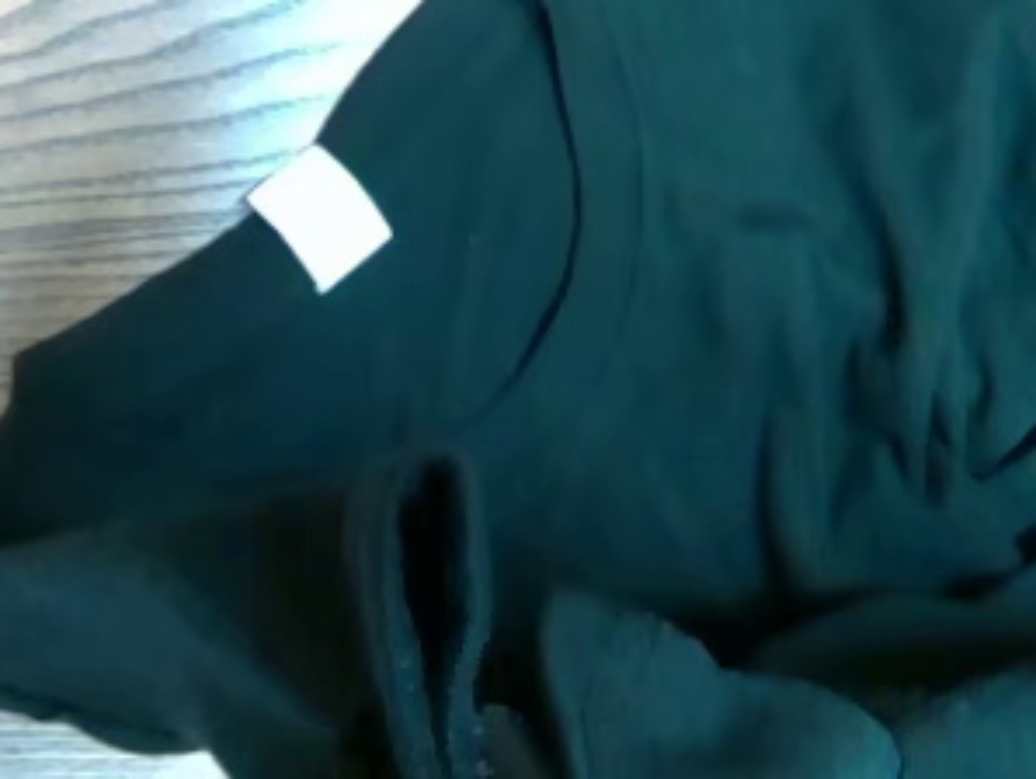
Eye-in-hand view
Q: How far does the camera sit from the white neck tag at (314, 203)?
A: 31.7 cm or so.
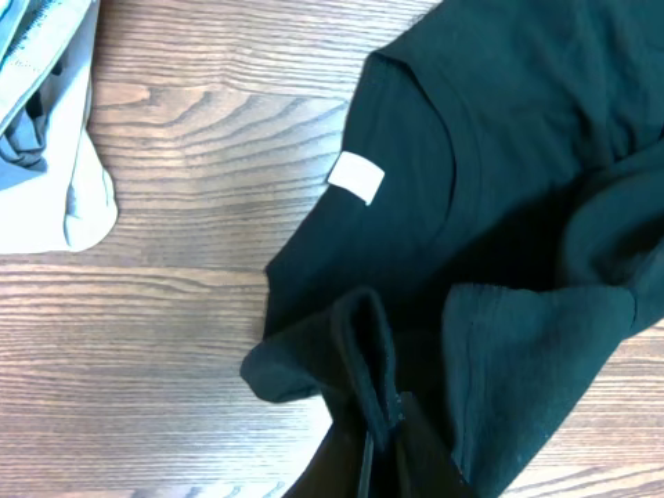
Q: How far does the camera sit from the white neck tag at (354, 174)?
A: 31.8 cm or so.
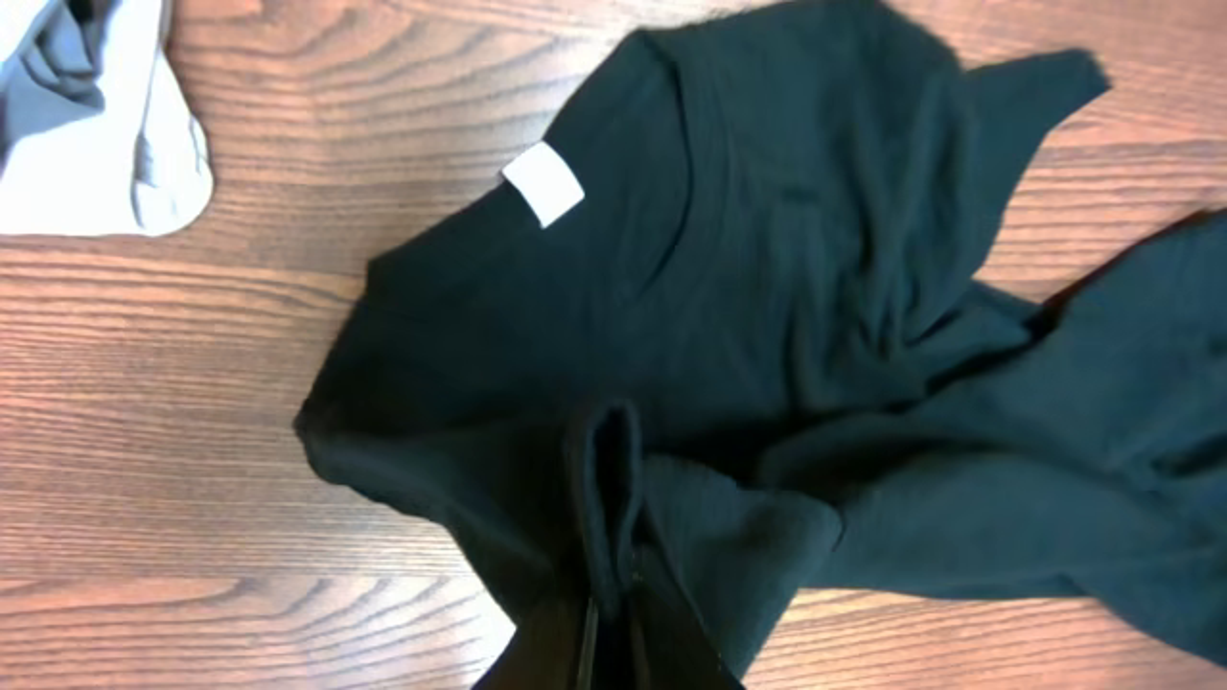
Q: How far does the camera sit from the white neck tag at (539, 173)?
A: 30.4 cm or so.
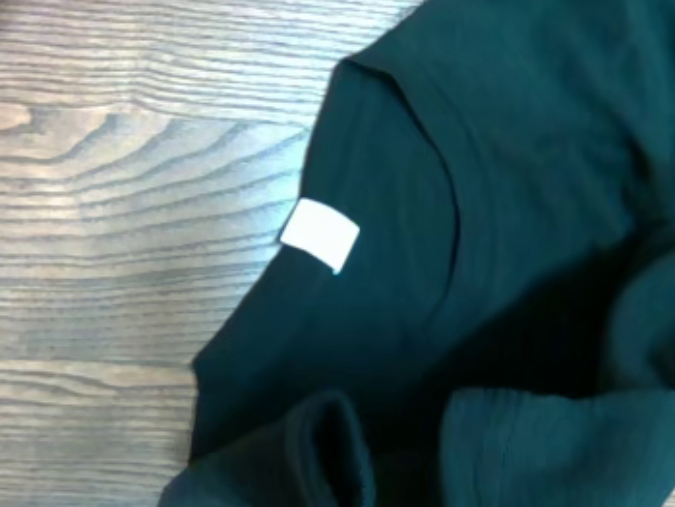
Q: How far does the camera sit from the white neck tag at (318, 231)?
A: 31.8 cm or so.
